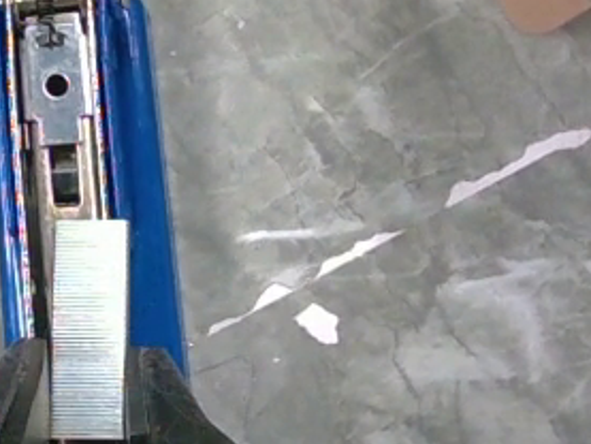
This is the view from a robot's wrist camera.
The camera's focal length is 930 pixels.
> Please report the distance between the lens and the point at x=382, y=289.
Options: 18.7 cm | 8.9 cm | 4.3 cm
18.7 cm
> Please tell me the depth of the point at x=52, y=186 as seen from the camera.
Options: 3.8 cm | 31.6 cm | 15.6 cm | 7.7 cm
15.6 cm
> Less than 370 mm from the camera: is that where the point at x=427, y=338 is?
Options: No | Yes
Yes
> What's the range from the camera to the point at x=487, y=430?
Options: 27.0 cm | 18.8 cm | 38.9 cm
18.8 cm
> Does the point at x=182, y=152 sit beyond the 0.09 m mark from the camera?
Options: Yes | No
Yes
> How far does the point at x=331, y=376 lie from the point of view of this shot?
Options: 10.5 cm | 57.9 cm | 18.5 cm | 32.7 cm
18.5 cm
